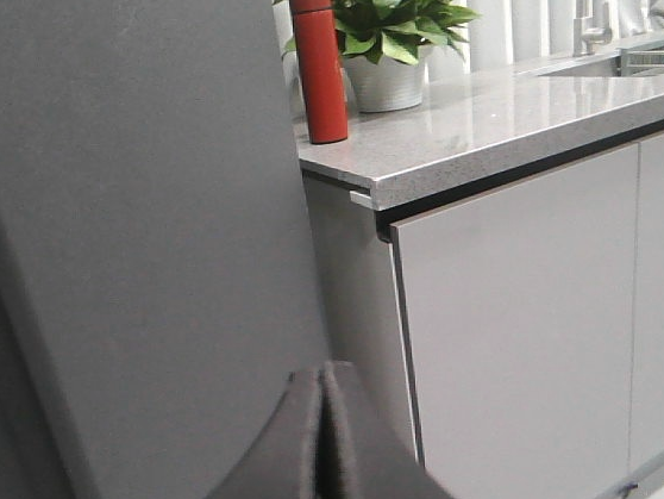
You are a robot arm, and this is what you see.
What distance is pixel column 658, row 355 from the camera at? Measure in cm.
121.2 cm

What distance is pixel column 495, row 379 from the camera at? Measure in cm.
98.4 cm

What distance is pixel column 19, row 149 from the camera at? Measure in cm.
52.7 cm

What distance is pixel column 204, row 298 from the camera at? Measure in cm.
67.0 cm

